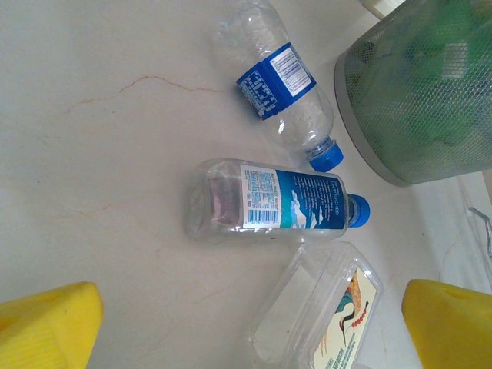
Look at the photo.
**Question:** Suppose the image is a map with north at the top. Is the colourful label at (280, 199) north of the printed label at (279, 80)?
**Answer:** No

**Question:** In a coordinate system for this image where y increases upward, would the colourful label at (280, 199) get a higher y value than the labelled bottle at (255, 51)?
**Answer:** No

